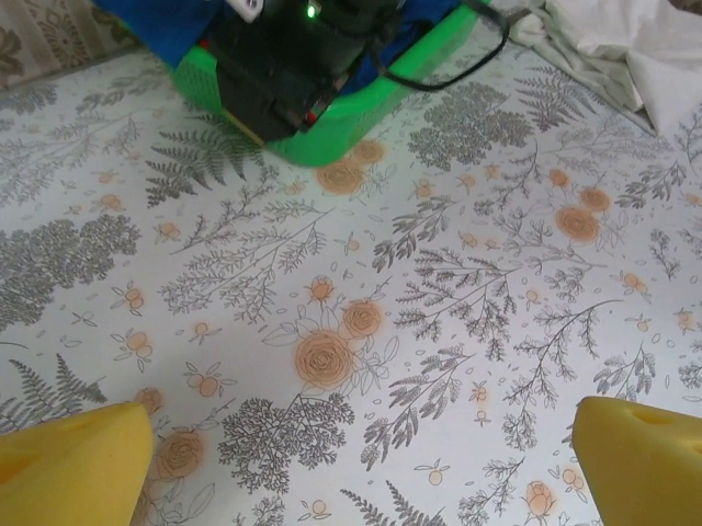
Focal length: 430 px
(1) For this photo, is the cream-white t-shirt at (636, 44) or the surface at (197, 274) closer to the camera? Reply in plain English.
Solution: In the depth comparison of the cream-white t-shirt at (636, 44) and the surface at (197, 274), the closer one is the surface at (197, 274).
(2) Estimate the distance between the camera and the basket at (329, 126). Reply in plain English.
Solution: In this image, the depth of the basket at (329, 126) is roughly 307 mm.
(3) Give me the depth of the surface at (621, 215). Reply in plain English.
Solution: From the viewpoint of this photo, the surface at (621, 215) is 396 mm away.
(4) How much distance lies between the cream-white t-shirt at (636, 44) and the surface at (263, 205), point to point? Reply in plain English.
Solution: The direct distance between the cream-white t-shirt at (636, 44) and the surface at (263, 205) works out to 476 mm.
